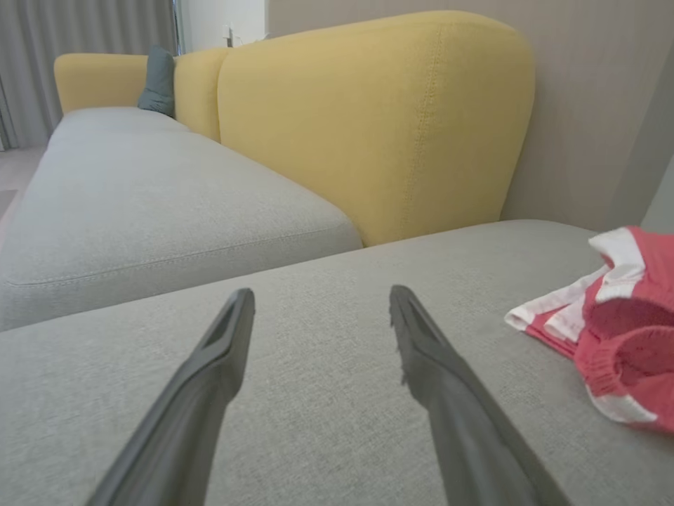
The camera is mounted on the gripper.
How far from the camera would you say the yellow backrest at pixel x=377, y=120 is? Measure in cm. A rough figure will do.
61 cm, roughly.

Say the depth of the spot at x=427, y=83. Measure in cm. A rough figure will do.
Around 54 cm.

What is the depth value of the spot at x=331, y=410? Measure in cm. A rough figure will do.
Around 19 cm.

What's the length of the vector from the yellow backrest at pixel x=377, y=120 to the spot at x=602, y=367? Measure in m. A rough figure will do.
~0.51 m

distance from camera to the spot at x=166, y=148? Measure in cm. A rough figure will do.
I'd say 94 cm.

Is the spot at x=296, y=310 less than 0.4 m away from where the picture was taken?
yes

